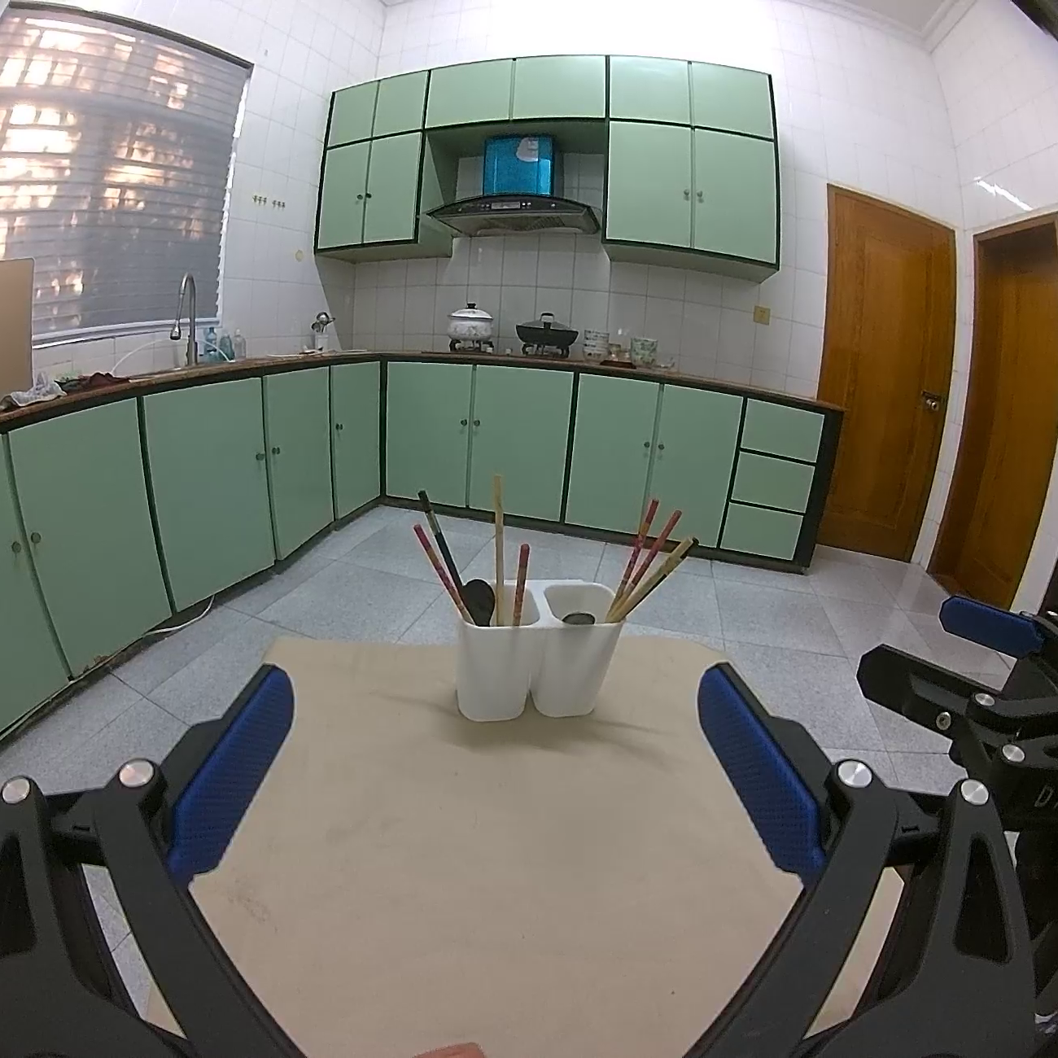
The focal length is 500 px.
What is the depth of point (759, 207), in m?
1.59
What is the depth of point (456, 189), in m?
2.35
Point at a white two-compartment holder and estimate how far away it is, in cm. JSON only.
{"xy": [554, 662], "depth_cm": 44.5}
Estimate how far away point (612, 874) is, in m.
0.30
